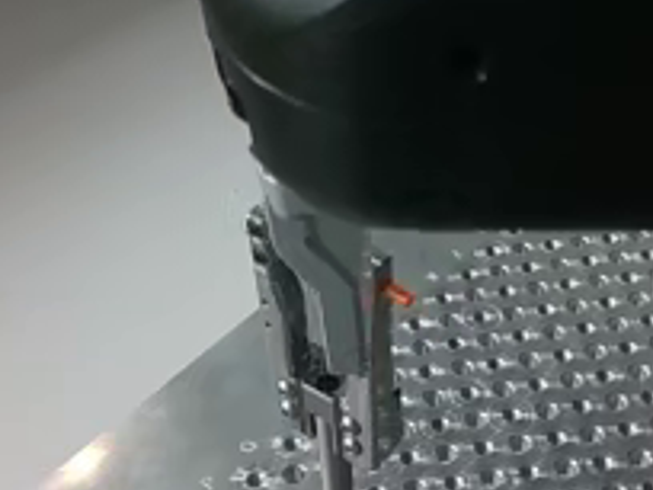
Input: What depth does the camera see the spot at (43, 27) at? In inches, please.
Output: 84.6 in
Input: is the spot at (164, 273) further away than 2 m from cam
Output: Nope
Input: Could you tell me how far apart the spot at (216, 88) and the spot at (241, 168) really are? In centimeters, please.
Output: 27.0 cm
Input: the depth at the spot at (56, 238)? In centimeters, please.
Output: 158.3 cm
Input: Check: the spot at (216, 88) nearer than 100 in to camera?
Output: Yep
